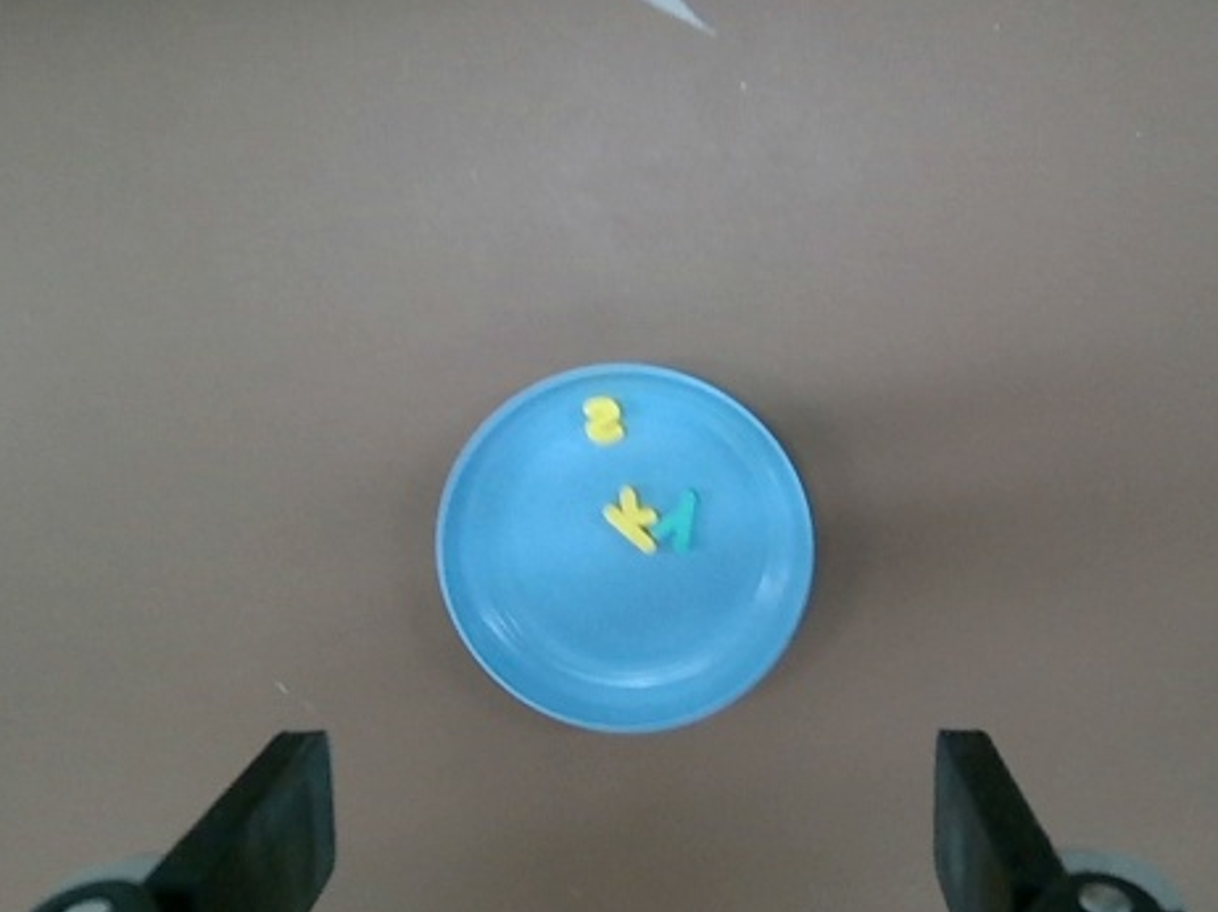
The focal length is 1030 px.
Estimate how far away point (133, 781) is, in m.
0.571
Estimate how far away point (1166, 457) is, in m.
0.563
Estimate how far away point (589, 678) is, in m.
0.555
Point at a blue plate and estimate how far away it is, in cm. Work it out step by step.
Location: (626, 552)
Edges: (438, 548), (813, 548)
Apparent size = 813 - 438 = 375 px
Real size ≈ 19.7 cm
Depth = focal length × real size / apparent size = 1030 × 19.7 / 375 = 54.1 cm
